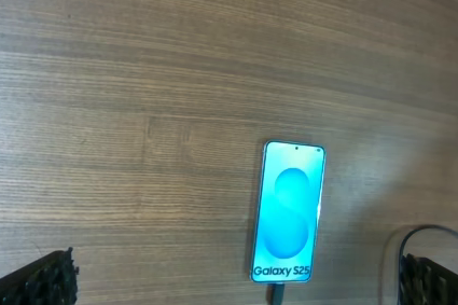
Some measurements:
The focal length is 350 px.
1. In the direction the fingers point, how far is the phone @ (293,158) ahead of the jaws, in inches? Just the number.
9.9
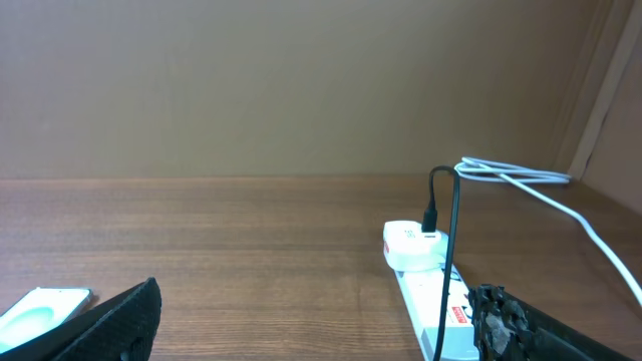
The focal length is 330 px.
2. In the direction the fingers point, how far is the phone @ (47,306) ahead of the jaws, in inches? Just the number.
6.7
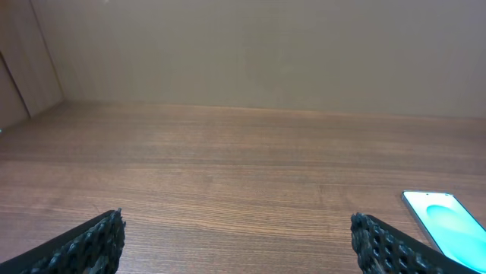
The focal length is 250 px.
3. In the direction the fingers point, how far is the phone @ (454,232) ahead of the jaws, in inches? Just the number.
5.7
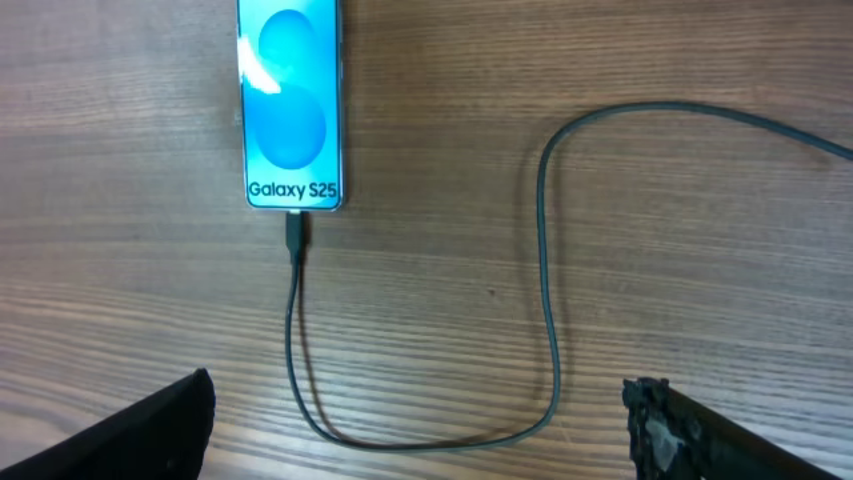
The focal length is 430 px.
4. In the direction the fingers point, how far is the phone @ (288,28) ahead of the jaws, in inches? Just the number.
8.6
